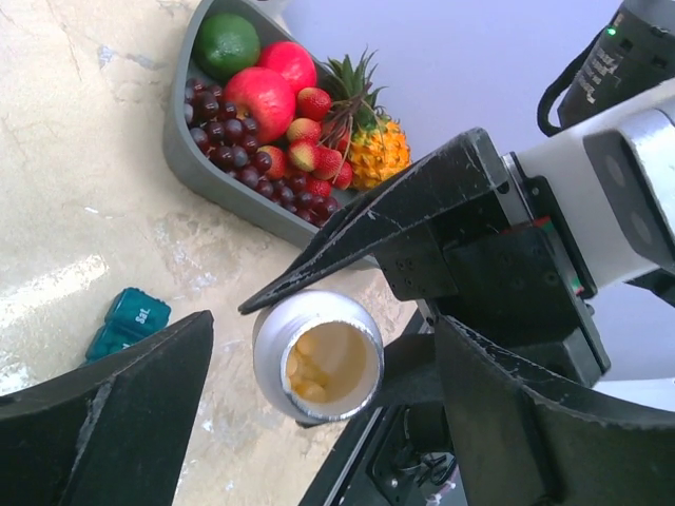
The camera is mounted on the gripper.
Question: Tell me how far it is between the spot at pixel (623, 438) and the spot at pixel (90, 84).
A: 44.0 cm
B: 75.1 cm
Answer: A

Question: In this picture, how far from the camera is the spot at pixel (510, 186)?
A: 7.1 cm
B: 15.0 cm
Answer: B

Question: Find the depth of the spot at pixel (578, 19).
A: 51.2 cm
B: 12.2 cm
C: 31.7 cm
D: 19.6 cm
Answer: A

Question: How far into the scene is the spot at pixel (261, 331), counting from the camera?
A: 14.9 cm
B: 32.4 cm
Answer: A

Question: How much distance separates the camera from the spot at pixel (99, 342)?
A: 5.9 cm
B: 62.4 cm
C: 12.9 cm
D: 28.4 cm
Answer: D

Question: Camera-to-spot at pixel (90, 84) range?
A: 35.9 cm
B: 21.6 cm
Answer: A

